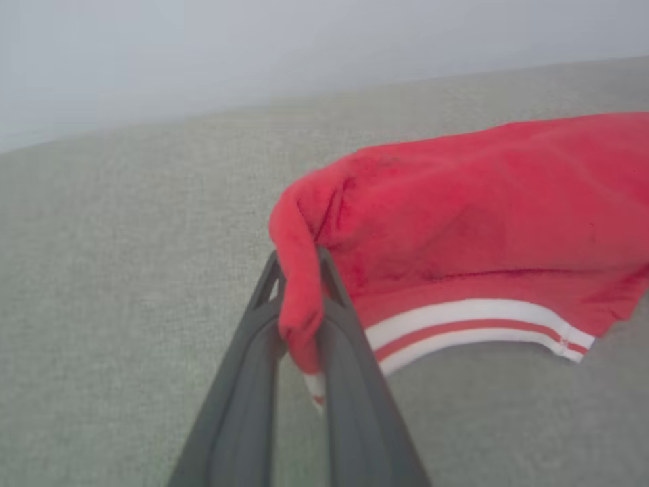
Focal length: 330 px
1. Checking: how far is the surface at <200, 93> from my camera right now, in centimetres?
46.5cm
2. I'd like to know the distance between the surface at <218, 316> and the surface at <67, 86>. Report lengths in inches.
17.9in
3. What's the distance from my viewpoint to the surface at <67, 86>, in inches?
16.5in
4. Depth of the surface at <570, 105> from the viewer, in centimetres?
28.9cm
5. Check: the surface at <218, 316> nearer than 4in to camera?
No
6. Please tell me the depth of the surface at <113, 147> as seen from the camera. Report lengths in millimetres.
286mm
